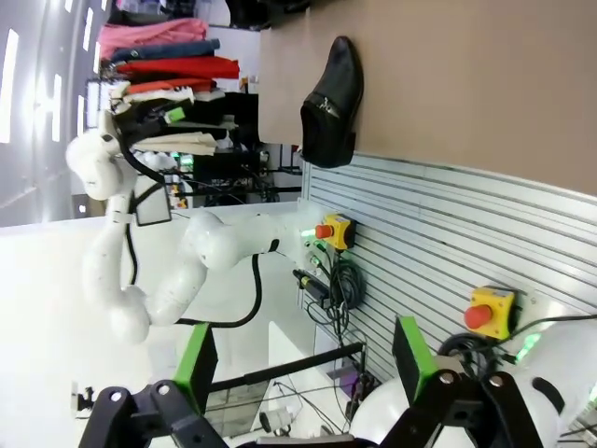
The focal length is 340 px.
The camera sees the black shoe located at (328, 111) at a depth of 24 inches.
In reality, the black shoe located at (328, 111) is 4 inches wide.
